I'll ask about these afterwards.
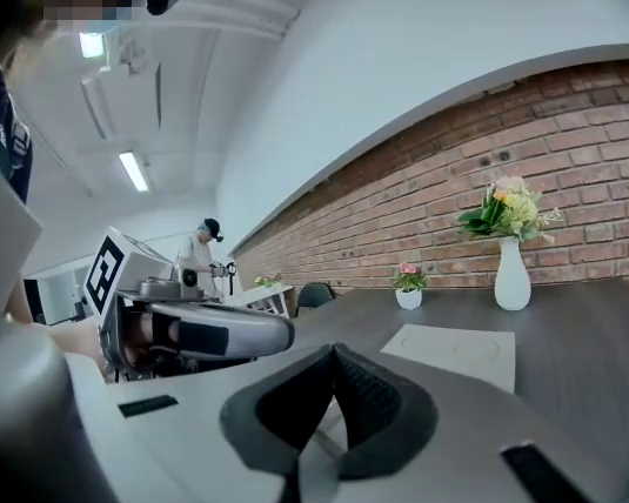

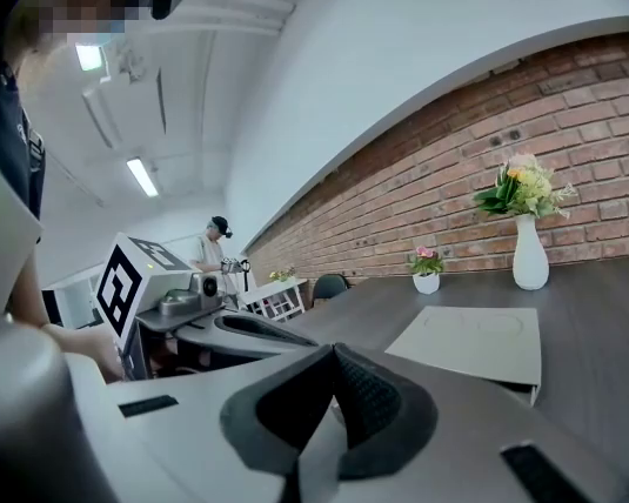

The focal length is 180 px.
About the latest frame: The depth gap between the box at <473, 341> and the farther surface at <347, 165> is 28.5 inches.
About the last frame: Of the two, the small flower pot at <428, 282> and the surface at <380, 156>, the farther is the surface at <380, 156>.
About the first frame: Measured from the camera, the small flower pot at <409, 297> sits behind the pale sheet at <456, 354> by 12.5 inches.
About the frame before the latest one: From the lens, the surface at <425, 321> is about 17.2 inches away.
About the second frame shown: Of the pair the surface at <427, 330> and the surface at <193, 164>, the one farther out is the surface at <193, 164>.
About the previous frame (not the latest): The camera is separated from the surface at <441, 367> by 8.2 inches.
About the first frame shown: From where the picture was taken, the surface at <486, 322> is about 12.0 inches away.
